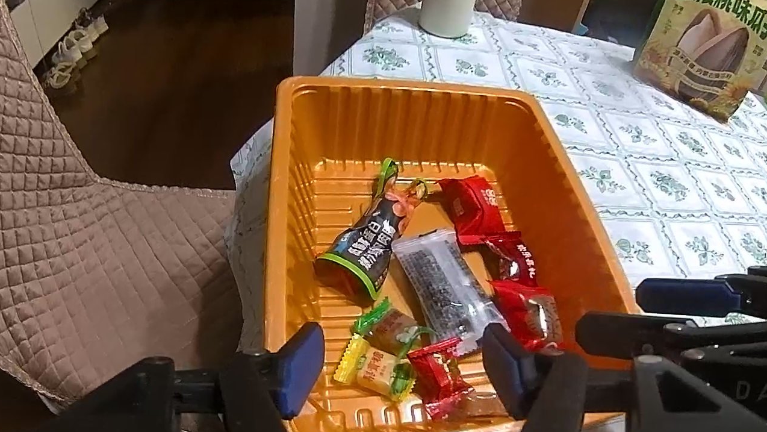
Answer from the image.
Q: distance from camera to the orange tray seen at 337,128? No need to be exact.
A: approximately 14 inches
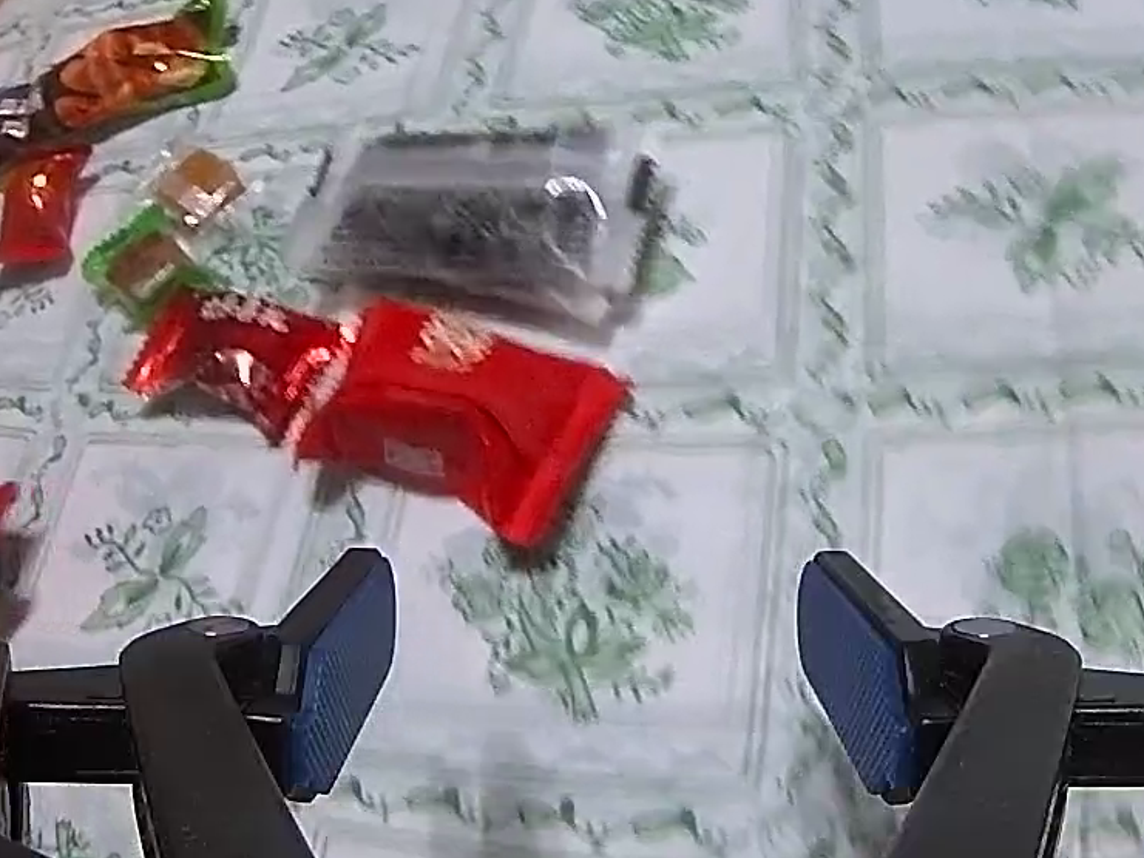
Q: distance from camera to the dark snack stick packet seen at 122,77? No need to be exact.
A: approximately 14 inches
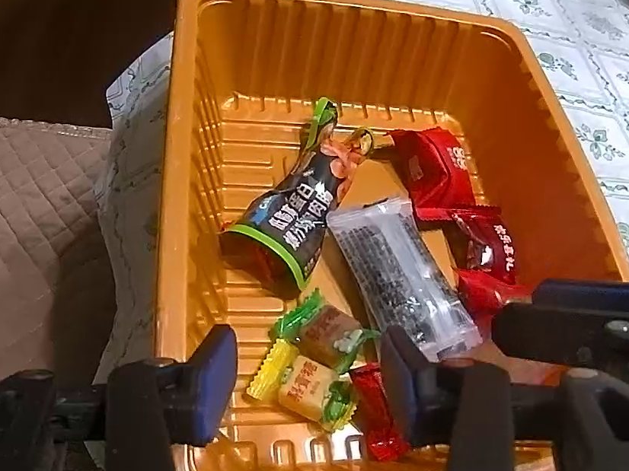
Q: distance from camera to the orange tray seen at 256,52? No need to be exact.
A: approximately 13 inches
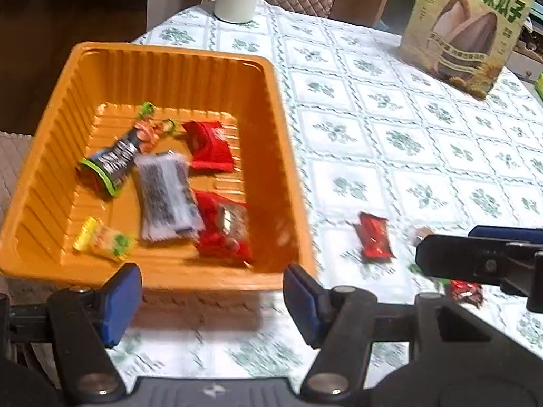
Q: distance from camera to the red packet seen at 210,149? No need to be exact.
A: approximately 15 inches
